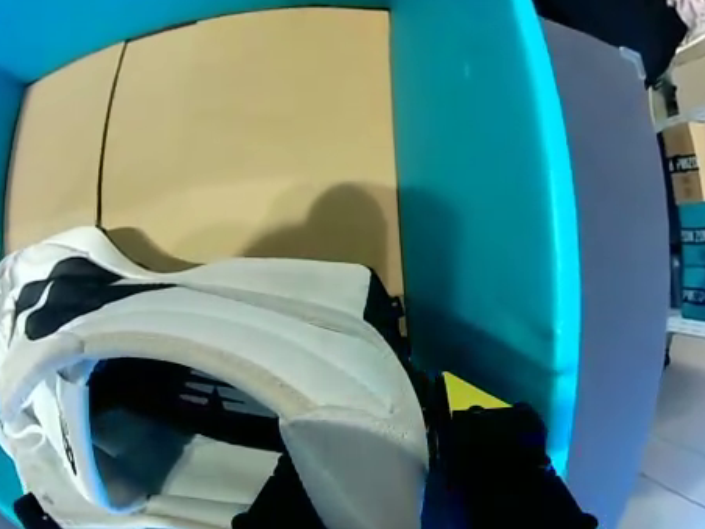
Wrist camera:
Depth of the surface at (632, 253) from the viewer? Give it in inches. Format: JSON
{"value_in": 9.1}
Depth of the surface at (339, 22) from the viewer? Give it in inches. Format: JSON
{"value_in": 7.3}
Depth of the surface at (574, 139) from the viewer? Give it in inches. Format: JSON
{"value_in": 8.7}
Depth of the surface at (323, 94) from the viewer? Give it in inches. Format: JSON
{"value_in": 7.5}
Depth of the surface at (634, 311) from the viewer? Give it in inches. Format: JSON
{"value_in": 9.2}
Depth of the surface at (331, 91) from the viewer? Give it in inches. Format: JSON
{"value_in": 7.5}
